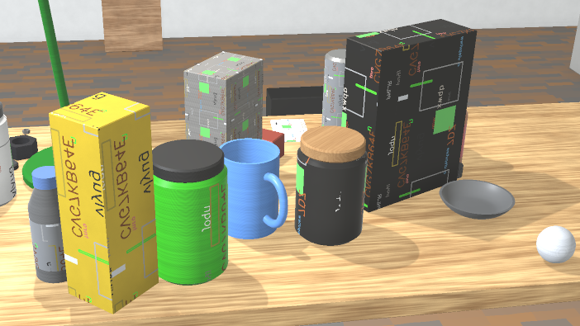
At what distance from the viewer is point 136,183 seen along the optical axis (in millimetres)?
801

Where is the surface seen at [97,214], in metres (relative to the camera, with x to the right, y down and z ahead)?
(-0.184, 0.050, 0.778)

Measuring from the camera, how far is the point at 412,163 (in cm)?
104.6

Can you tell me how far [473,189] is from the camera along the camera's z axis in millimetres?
1074

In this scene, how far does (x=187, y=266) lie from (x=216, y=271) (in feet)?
0.121

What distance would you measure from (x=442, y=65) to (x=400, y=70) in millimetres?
72

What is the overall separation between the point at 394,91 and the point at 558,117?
0.481m

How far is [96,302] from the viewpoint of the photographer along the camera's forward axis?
83.2cm

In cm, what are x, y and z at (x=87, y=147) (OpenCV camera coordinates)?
(-18.7, -1.4, 75.1)

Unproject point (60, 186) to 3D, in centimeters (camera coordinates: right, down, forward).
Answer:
(-22.4, 2.3, 79.5)

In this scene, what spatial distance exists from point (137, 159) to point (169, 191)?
51 mm

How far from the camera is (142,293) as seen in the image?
85.6 centimetres

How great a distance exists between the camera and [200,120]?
103.0 centimetres

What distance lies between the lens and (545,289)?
904 millimetres

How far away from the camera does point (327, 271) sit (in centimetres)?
90.7

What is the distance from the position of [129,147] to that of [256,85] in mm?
316

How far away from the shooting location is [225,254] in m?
0.887
